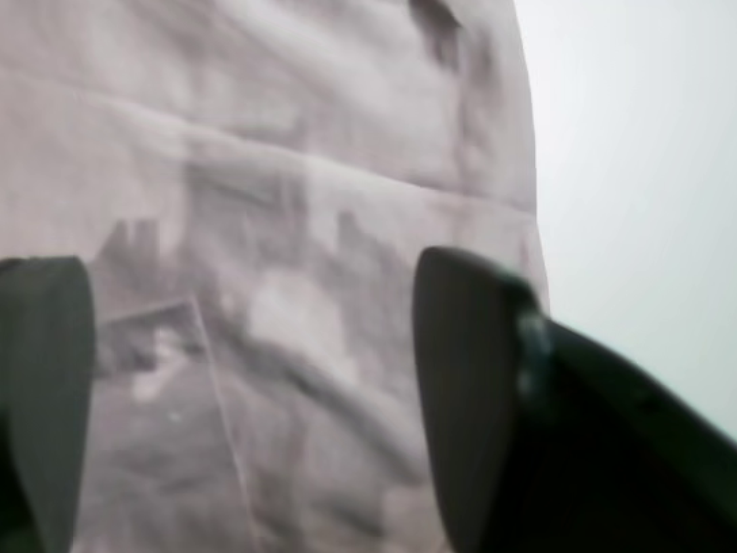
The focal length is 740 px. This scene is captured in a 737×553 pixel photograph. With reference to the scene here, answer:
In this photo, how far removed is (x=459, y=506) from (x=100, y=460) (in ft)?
0.445

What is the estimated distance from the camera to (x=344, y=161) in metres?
0.241

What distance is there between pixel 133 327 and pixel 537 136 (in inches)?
6.00

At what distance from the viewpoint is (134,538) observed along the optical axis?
0.202 meters

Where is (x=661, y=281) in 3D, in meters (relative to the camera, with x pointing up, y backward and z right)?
(-0.003, -0.290, 0.104)

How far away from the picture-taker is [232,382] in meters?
0.218

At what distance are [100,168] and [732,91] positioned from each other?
0.781 ft

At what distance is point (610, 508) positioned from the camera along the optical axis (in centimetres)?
7.7

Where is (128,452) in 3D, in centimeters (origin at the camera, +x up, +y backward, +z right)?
(-5.1, -20.4, -6.9)

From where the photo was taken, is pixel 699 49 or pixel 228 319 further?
pixel 699 49

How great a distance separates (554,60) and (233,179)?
0.124 meters

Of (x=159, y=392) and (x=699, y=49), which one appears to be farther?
(x=699, y=49)

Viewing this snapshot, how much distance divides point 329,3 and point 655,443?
20.4cm

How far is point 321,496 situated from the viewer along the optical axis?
0.225m

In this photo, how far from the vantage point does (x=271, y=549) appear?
0.712 ft

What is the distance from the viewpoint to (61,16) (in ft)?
0.692

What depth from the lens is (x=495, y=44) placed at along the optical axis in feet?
0.877

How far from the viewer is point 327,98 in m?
0.241

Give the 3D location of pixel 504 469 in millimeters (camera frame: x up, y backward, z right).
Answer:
(-22, -88, 15)

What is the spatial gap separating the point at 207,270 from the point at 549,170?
0.126m
